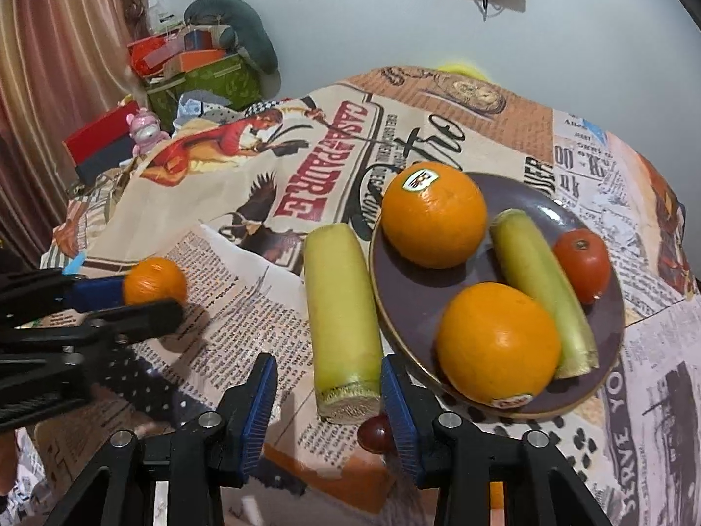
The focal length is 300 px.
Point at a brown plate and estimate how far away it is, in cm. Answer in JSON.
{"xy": [414, 303], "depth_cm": 17.1}
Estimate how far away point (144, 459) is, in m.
0.06
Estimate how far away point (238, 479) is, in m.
0.06
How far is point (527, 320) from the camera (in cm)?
10.9
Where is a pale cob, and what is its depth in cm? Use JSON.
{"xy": [343, 318], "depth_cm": 14.6}
